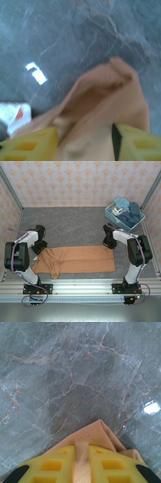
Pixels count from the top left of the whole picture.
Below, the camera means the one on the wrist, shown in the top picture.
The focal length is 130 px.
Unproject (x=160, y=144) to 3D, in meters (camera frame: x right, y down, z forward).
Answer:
(0.037, 0.029, 0.060)

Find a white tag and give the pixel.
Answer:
(9, 112)

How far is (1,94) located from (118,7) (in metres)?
0.113

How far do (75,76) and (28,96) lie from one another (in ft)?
0.145

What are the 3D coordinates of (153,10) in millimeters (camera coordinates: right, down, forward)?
(45, -43, 81)

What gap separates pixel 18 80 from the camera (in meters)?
0.108

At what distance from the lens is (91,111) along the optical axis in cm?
10.4

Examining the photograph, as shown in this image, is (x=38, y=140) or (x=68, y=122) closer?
(x=38, y=140)

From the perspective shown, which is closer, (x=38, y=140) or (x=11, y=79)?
(x=38, y=140)

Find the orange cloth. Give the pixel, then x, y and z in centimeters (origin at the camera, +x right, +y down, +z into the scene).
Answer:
(111, 97), at (2.3, 1.2, 9.8)

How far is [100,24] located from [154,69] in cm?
4.8

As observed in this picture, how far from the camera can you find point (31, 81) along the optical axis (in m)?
0.107

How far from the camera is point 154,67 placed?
91 millimetres

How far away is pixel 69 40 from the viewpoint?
0.093 metres

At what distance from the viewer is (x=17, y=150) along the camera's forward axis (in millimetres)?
64

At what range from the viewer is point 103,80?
9.6 cm

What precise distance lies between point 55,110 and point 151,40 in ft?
0.287

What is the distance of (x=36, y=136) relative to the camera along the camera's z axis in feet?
0.240
